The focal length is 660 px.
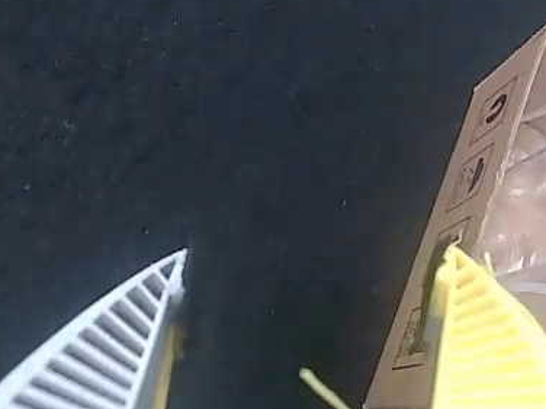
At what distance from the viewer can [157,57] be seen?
253mm

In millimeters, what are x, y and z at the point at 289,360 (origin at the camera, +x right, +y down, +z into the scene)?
(6, 54, 232)

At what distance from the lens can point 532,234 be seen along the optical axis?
10.08 inches

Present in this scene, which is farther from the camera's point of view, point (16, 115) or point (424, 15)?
point (424, 15)

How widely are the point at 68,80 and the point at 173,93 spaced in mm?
38

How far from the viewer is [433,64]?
288 mm

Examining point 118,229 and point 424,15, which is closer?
point 118,229

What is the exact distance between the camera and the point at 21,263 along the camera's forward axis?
0.712 ft

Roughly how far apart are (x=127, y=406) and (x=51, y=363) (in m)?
0.013

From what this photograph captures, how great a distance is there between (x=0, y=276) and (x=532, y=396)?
6.77 inches

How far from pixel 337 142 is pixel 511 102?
67 millimetres

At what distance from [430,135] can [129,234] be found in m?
0.131

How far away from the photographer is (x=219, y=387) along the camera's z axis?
0.223m

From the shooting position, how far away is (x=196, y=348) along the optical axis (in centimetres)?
22.4

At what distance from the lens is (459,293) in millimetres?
123

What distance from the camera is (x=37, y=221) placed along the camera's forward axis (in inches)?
8.75

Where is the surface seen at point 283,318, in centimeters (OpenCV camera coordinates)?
(0.4, 4.0, 23.5)

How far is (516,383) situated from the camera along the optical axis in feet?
0.323

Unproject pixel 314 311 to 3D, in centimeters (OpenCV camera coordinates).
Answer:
(1.5, 3.8, 23.9)

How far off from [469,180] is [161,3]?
13.8 cm
